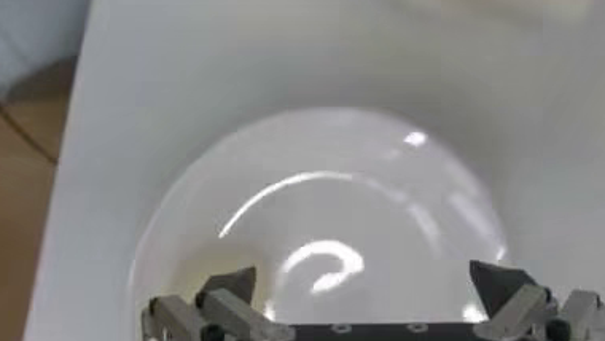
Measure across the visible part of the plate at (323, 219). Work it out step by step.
Real size ≈ 27.6 cm
Opposite edges: (153, 215), (497, 215)
Apparent size = 497 - 153 = 344 px
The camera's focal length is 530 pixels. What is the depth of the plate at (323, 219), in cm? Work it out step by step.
Distance from the camera = focal length × real size / apparent size = 530 × 27.6 / 344 = 42.5 cm
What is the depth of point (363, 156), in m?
0.426
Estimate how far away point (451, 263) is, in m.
0.450
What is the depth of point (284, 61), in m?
0.427
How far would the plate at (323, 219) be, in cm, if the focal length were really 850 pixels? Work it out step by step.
Distance from the camera = focal length × real size / apparent size = 850 × 27.6 / 344 = 68.2 cm
